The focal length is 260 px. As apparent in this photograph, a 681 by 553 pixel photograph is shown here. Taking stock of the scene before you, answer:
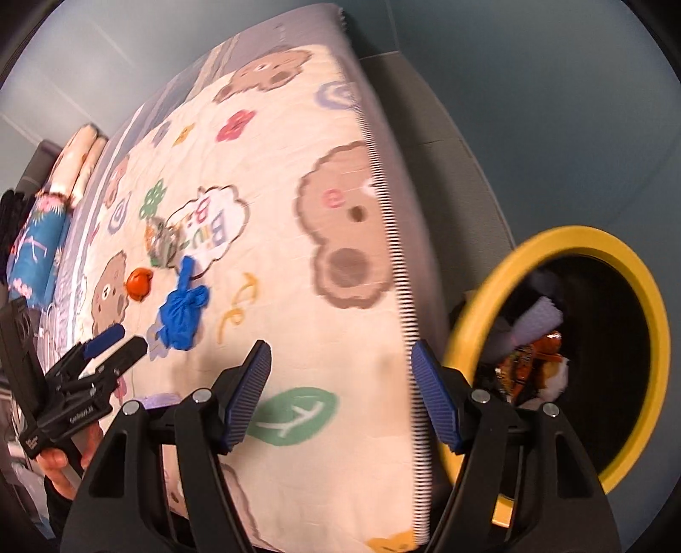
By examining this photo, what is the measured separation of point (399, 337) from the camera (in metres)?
0.210

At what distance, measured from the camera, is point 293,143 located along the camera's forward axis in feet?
1.028

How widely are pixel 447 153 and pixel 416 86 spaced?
484 mm

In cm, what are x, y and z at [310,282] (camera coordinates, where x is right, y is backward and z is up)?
(-2.9, -24.6, -0.6)

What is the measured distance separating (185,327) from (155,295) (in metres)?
0.137

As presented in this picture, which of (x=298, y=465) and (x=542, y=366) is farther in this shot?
(x=542, y=366)

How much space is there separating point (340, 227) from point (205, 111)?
469 millimetres

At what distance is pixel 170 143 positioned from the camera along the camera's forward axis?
451mm

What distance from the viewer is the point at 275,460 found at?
201mm

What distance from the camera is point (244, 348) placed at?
25.0cm

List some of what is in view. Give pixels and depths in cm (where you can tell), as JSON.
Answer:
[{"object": "yellow-rimmed black bin", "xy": [656, 323]}, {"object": "glove", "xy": [183, 311], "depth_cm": 27.6}]

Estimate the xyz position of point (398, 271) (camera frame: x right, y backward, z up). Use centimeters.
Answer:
(5.0, -23.2, 0.4)

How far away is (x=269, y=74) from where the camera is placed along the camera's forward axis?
396mm

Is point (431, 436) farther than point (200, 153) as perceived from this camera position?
No

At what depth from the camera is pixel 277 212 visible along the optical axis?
0.285m

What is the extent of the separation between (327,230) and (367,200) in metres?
0.052

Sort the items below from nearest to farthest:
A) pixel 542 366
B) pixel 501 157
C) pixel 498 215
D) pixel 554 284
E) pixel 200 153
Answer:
pixel 554 284 < pixel 542 366 < pixel 200 153 < pixel 501 157 < pixel 498 215

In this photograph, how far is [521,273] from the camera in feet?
0.554
